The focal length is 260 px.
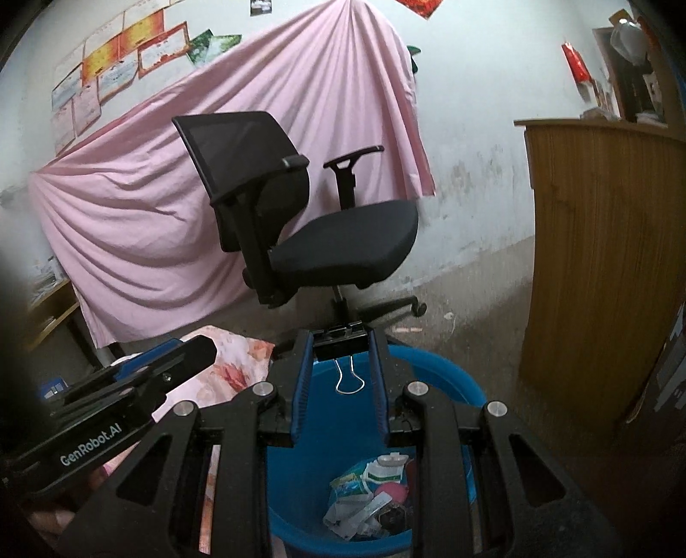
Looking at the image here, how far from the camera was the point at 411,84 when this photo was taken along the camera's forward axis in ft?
2.61

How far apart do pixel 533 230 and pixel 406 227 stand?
1.32 m

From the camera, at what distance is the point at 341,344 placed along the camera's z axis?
11.5 centimetres

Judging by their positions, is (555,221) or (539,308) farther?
(539,308)

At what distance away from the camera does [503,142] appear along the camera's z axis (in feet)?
3.63

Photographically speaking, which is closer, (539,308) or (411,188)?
(539,308)

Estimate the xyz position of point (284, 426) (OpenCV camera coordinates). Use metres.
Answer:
(-0.015, 0.044, 0.065)

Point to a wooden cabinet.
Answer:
[600,266]

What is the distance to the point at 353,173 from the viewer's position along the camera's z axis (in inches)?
38.69

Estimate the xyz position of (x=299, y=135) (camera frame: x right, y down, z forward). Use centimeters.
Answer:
(-15.4, -53.7, 92.1)

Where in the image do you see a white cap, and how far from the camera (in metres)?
[390,462], 0.376 metres

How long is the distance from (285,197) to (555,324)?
0.87 meters

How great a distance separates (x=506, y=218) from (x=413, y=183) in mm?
759

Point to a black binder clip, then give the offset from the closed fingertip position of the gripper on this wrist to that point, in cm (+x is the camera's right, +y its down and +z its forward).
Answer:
(341, 344), offset (0.0, -0.5, -1.4)

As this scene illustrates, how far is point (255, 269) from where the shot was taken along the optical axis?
0.54 m

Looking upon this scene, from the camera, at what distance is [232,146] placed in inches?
25.37

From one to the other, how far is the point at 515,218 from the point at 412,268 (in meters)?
0.76

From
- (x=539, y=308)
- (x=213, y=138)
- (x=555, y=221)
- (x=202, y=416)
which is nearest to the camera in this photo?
(x=202, y=416)

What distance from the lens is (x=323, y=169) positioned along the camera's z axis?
98.0 centimetres

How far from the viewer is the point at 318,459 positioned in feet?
1.08
